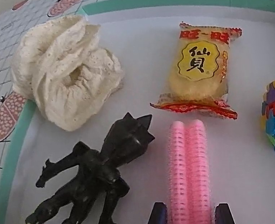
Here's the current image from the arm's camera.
the pink hair roller clip at 190,185 / point 219,197 distance: 28 millimeters
camera range to the pink hair roller clip at 190,185: 111 millimeters
point 268,108 camera depth: 116 millimeters
